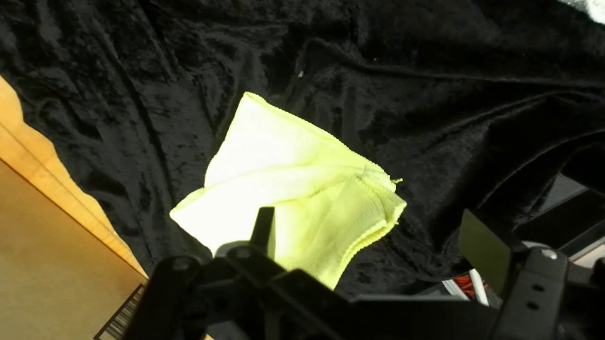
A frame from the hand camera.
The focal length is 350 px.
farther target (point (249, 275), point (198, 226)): point (198, 226)
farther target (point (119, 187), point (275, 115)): point (119, 187)
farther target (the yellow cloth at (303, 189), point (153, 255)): point (153, 255)
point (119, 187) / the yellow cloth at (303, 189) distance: 18.2 cm
